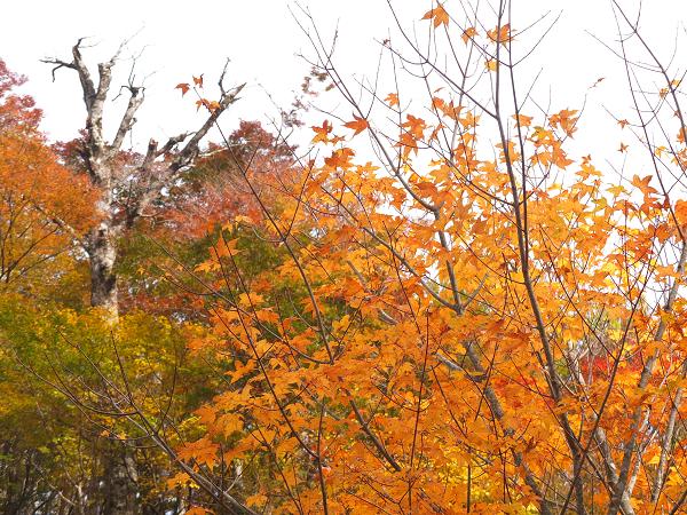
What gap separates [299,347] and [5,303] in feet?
23.7

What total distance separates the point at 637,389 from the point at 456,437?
79cm

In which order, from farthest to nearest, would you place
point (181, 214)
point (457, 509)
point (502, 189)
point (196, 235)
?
point (181, 214)
point (196, 235)
point (502, 189)
point (457, 509)

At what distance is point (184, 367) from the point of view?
9.07 meters

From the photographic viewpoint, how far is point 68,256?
16078mm

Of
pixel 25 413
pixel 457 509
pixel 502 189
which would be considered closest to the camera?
pixel 457 509

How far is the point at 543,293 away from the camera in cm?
331

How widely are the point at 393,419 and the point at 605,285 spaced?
140 centimetres

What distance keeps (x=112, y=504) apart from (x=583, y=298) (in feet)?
29.4

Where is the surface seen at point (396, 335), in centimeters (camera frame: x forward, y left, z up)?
(271, -23, -34)

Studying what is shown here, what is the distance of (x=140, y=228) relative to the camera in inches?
628

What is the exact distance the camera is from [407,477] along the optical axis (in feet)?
7.95

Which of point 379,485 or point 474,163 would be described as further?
point 474,163

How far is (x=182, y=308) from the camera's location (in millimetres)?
12086

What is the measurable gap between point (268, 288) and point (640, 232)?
2.03m

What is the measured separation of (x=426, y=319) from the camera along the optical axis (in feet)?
9.05

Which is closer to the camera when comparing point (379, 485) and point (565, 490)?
point (379, 485)

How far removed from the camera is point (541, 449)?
3.31 m

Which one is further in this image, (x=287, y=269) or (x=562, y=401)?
(x=287, y=269)

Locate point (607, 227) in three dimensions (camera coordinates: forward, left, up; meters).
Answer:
(3.47, -1.46, 0.17)

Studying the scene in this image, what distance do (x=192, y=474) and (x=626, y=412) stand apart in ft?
6.76

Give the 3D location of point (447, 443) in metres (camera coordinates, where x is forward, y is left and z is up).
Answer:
(3.04, -0.50, -0.90)

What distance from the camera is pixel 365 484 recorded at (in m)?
2.70
